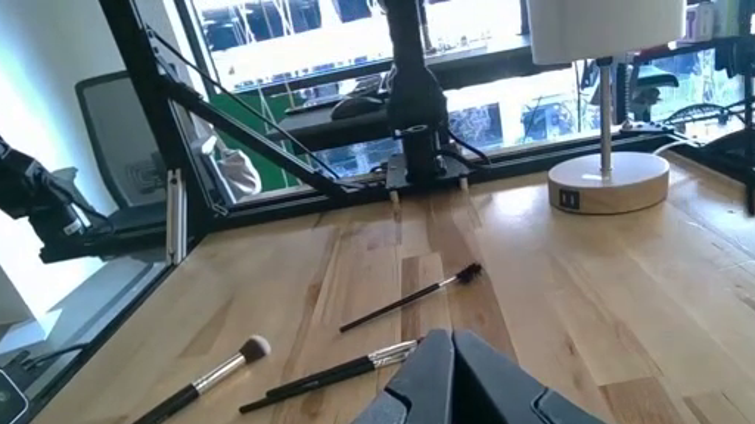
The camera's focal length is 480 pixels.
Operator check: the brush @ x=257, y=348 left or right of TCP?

Left.

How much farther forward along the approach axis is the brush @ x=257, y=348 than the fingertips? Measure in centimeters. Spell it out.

Twenty-seven centimetres.

